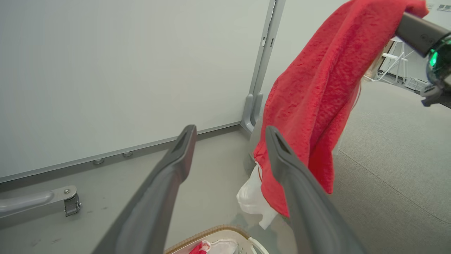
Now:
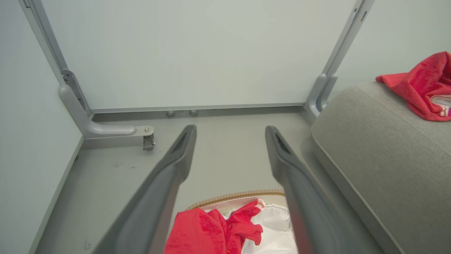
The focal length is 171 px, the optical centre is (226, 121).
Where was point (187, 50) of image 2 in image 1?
[104, 93]
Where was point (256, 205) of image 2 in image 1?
[201, 248]
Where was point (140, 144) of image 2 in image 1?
[60, 210]
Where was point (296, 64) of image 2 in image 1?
[223, 89]
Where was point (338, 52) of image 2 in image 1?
[258, 74]
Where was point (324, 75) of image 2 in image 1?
[251, 95]
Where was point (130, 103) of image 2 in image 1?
[42, 161]
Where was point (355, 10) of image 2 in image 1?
[263, 38]
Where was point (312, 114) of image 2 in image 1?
[247, 130]
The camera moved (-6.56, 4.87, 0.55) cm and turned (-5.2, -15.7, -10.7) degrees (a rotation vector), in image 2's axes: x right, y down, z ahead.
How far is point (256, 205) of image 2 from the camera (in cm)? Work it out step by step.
Same point in image 1: (201, 248)
Lens distortion: small
Corrected for the turn = (201, 248) rotated by (5.2, 15.7, 10.7) degrees = (228, 221)
Disparity in x = 228 - 256 = -28 px
Pixels from centre = 228 - 226 = 2 px
Depth = (focal length × move right - pixels from centre × move ahead) / disparity = (171 × (-6.56) - 2 × 0.55) / (-28) = (-1121.76 - 1.1) / (-28) = -1122.86 / (-28) = 40.1 cm
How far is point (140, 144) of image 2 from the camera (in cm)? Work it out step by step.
Same point in image 1: (60, 210)
Lens distortion: too large to triangulate
Depth ≈ 62.6 cm
